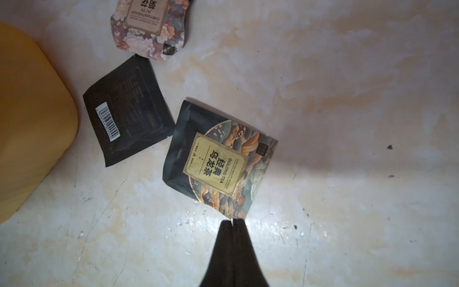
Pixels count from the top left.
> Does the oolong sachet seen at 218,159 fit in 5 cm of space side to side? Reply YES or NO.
NO.
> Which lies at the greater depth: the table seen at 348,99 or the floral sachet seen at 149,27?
floral sachet
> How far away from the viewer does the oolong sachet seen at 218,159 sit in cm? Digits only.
14.6
